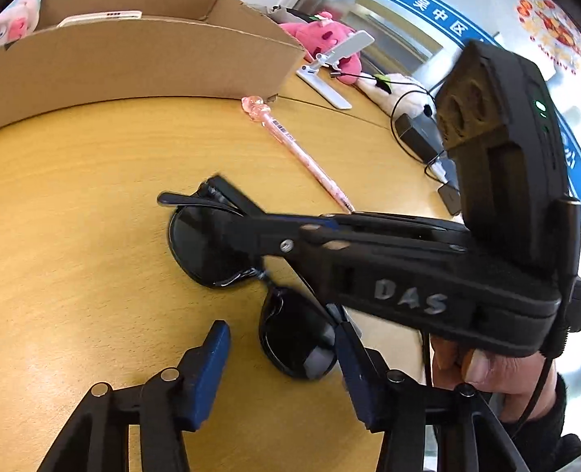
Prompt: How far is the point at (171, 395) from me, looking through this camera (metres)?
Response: approx. 0.060 m

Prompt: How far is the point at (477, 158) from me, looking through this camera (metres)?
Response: approx. 0.062 m

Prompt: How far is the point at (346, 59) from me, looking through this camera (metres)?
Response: approx. 0.482 m

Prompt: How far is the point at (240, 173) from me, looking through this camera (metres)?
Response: approx. 0.196 m

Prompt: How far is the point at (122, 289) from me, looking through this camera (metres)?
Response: approx. 0.111 m

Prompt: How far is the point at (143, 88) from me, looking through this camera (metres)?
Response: approx. 0.170 m

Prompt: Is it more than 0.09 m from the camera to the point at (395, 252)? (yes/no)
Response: no

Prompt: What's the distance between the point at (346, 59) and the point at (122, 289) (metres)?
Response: approx. 0.629 m

